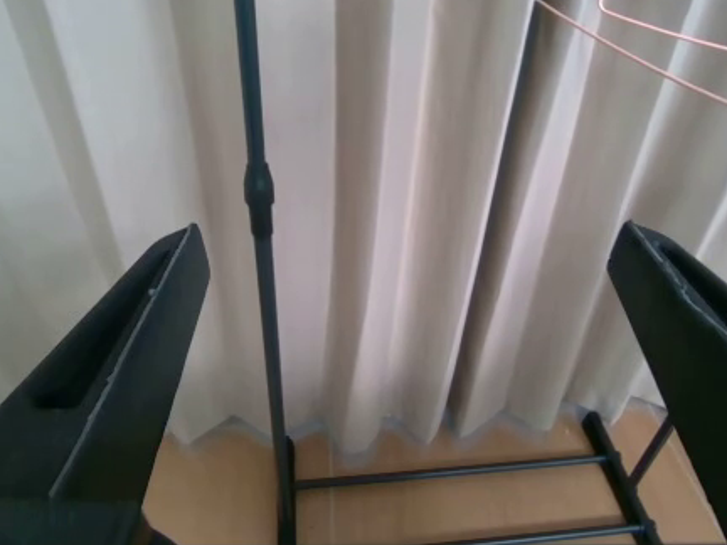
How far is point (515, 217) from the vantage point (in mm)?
891

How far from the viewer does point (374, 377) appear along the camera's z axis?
116.7 centimetres

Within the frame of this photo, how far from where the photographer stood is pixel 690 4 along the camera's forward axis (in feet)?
2.282

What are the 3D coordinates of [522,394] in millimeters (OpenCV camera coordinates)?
(370, 282, 1281)

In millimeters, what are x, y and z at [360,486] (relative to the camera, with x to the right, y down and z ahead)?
(-4, 476, 1237)

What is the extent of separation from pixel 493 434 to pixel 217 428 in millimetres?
665

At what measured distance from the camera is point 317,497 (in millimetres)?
1219

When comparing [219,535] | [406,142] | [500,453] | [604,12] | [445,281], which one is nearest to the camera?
[604,12]

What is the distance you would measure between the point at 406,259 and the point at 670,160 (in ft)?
1.602

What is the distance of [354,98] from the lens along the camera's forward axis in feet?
2.568

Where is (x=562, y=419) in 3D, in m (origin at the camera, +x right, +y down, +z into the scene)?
(0.499, 0.367, 1.377)

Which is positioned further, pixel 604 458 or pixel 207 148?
pixel 604 458

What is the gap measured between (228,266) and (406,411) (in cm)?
55.5

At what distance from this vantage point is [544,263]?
105.5 centimetres

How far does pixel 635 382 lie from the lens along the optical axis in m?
1.241

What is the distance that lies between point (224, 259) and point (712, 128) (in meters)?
0.847

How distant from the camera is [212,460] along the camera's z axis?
128.3 cm

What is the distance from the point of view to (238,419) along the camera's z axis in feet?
4.404

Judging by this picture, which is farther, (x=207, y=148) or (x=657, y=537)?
(x=657, y=537)

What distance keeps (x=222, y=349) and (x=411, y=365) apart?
0.402m

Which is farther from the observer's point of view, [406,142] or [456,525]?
[456,525]

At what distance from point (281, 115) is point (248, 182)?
0.219 m

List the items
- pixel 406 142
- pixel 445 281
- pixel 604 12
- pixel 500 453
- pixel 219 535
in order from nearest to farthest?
pixel 604 12
pixel 406 142
pixel 445 281
pixel 219 535
pixel 500 453
